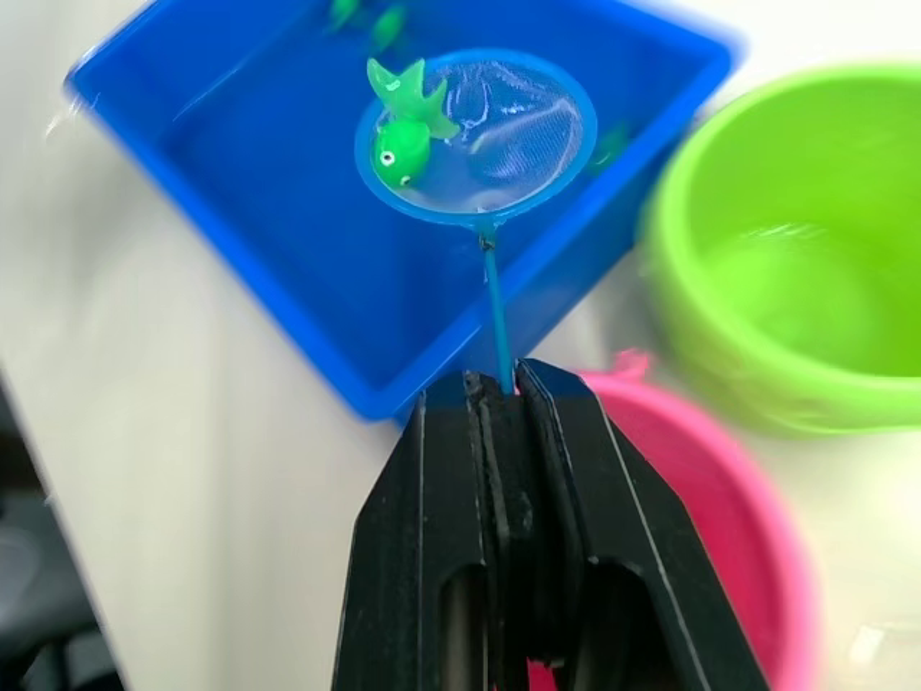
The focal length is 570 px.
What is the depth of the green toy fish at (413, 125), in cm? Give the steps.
Physical size: about 3.6 cm
Edges: (410, 67), (417, 174)
Size in the image = sqrt((417 - 410)^2 + (174 - 67)^2) = 107 px
Depth = focal length * physical size / size in the image = 570 * 3.6 / 107 = 19.2 cm
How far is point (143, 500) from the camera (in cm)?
28.6
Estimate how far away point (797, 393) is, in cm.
15.1
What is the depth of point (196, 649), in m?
0.249
